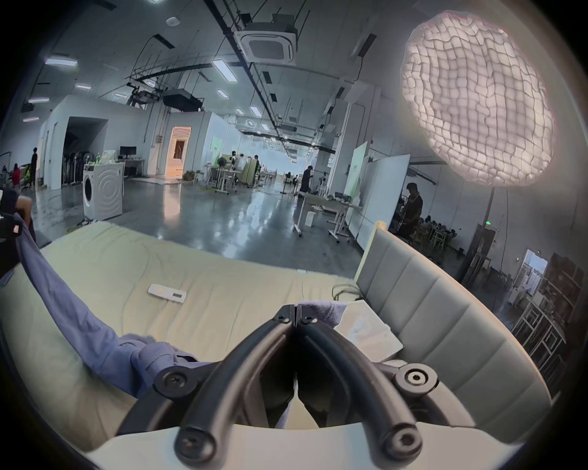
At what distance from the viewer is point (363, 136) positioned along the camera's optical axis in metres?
5.044

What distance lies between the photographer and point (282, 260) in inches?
83.01

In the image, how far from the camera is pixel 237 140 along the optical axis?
6.453m

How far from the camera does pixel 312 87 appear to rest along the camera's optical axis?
489.0 centimetres

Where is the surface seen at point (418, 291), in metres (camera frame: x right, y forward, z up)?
(0.437, 0.490, -0.196)

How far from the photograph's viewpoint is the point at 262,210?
426.2 cm

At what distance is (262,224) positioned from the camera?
324.9 centimetres

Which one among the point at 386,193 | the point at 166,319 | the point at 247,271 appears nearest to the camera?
the point at 166,319

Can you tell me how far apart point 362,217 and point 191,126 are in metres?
7.051

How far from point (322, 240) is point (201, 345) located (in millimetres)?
2875

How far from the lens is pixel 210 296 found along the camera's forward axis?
2.007ft

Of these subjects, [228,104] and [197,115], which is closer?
[197,115]

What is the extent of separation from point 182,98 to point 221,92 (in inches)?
61.62

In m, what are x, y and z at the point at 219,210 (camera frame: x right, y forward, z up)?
(-1.606, 3.528, 0.543)

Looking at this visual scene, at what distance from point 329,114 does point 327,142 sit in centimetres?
116.1

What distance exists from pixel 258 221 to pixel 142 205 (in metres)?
2.541

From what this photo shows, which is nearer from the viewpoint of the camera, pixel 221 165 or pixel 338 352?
pixel 338 352

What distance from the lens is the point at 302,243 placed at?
282.8cm

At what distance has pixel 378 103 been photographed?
4.491 m

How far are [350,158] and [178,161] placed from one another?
679.2 cm

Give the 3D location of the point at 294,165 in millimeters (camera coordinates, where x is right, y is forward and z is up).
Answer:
(22, 6595, 2764)

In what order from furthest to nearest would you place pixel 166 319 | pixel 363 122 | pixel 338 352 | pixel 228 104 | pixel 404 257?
pixel 228 104 > pixel 363 122 > pixel 404 257 > pixel 166 319 > pixel 338 352

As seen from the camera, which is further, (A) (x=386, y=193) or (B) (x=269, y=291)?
(A) (x=386, y=193)
